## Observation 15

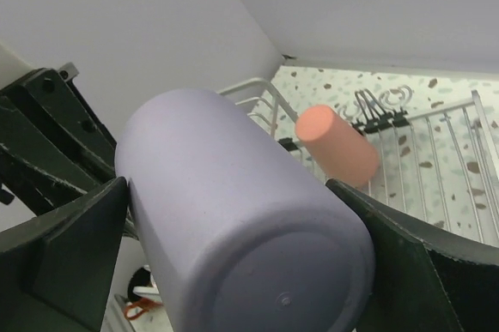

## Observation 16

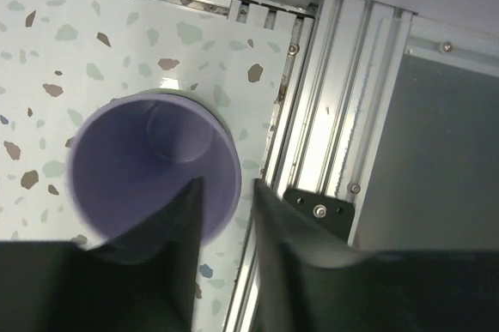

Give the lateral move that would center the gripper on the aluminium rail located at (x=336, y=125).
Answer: 106 mm right
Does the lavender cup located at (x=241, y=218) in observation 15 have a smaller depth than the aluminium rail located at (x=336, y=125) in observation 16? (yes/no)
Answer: yes
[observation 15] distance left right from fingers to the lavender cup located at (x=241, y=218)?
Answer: 4 mm right
